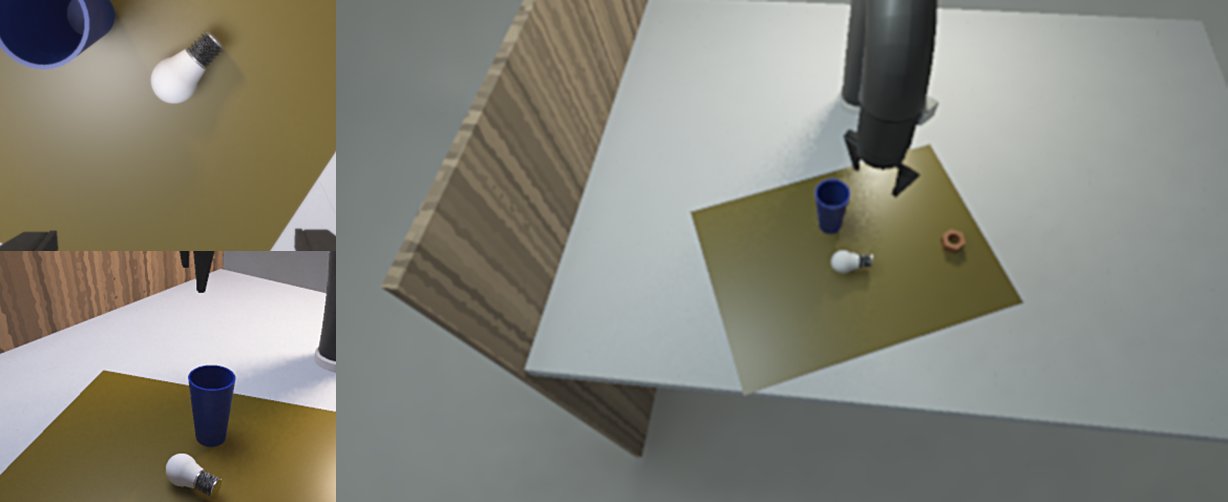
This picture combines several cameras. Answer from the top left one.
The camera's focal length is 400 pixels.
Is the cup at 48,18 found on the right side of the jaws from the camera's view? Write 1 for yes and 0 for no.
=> 0
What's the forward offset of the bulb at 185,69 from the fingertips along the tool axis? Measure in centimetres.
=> 24.8 centimetres.
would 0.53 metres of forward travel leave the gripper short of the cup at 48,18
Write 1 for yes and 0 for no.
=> 0
